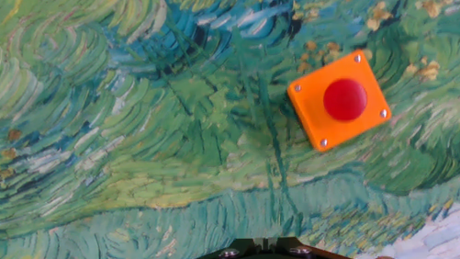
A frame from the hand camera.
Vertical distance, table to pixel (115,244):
0.0 in.
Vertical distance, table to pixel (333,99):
3.2 in.
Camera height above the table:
17.9 in.
